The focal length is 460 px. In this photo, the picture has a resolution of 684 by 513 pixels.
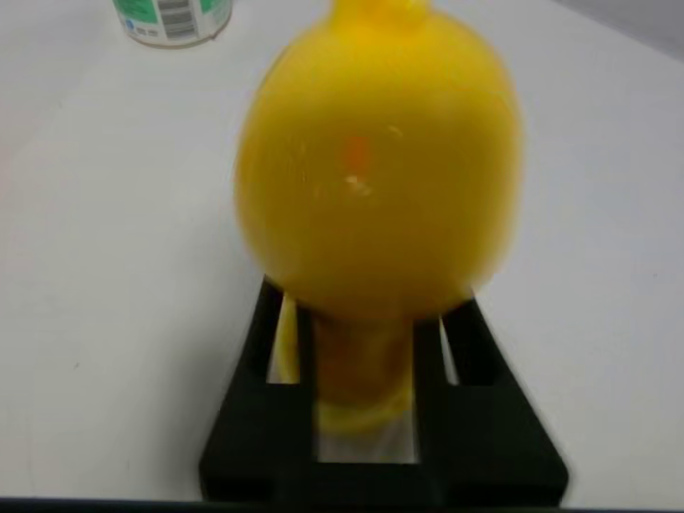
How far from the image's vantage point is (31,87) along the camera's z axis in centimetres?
22.5

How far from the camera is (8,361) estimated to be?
0.16m

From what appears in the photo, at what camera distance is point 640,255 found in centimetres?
20.3

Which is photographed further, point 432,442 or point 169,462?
point 169,462

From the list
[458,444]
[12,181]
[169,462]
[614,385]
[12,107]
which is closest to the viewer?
[458,444]

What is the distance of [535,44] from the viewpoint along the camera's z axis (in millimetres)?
269

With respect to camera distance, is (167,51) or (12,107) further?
(167,51)

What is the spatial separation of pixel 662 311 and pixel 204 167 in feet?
0.66

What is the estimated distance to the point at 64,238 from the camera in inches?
7.28

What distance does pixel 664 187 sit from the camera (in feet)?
0.73

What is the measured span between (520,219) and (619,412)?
0.08 metres

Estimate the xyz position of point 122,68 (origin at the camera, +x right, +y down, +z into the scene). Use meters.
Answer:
(-0.116, -0.099, 0.236)

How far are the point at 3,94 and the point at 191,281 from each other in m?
0.15

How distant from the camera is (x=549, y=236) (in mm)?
204

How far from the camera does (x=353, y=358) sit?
0.11m

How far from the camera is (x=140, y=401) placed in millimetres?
156

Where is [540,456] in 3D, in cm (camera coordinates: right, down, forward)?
(2.9, 3.0, 7.0)

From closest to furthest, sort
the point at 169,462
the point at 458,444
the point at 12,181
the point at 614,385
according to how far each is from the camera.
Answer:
1. the point at 458,444
2. the point at 169,462
3. the point at 614,385
4. the point at 12,181

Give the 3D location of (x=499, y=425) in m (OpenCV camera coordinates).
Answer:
(0.025, 0.027, 0.075)

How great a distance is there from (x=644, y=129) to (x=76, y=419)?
0.28 m

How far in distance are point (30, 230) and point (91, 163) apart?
1.59 inches

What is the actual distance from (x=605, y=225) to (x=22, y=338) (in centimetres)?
24.2

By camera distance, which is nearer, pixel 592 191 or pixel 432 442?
pixel 432 442
